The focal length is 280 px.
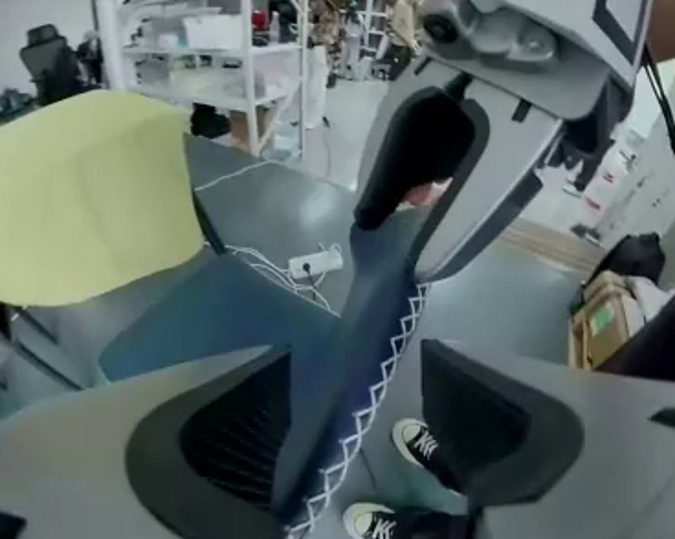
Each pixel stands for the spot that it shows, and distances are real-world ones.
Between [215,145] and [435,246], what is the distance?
2.318m

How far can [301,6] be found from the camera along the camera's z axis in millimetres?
1408

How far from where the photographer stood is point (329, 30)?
205.7 cm

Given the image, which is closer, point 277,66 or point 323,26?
point 277,66

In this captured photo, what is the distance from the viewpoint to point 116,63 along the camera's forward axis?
1976mm

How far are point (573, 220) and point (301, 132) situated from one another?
2661 mm

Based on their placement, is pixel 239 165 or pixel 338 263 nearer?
pixel 338 263

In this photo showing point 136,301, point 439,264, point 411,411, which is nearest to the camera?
point 439,264

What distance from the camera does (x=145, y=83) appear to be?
7.454 feet

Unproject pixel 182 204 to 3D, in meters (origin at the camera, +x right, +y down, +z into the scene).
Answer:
(-0.441, -0.168, 0.718)

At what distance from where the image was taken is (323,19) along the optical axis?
196.4 centimetres

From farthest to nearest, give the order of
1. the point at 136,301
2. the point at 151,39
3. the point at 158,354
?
the point at 151,39 > the point at 136,301 > the point at 158,354

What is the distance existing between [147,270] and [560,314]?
1636 mm

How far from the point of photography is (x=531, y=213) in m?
2.080

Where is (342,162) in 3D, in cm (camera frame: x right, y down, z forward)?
(3.7, -100.5, 246.4)

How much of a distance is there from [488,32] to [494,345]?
1183 millimetres

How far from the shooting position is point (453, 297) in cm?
119.2

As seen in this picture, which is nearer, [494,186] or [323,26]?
[494,186]

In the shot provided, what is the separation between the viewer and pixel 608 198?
1.771 meters

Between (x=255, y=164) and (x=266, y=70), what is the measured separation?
0.704 m

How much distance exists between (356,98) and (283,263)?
3.936 meters

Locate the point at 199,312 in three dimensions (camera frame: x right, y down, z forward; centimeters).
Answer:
(-29.4, 10.0, 57.6)

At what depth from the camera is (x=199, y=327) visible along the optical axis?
55.5 centimetres
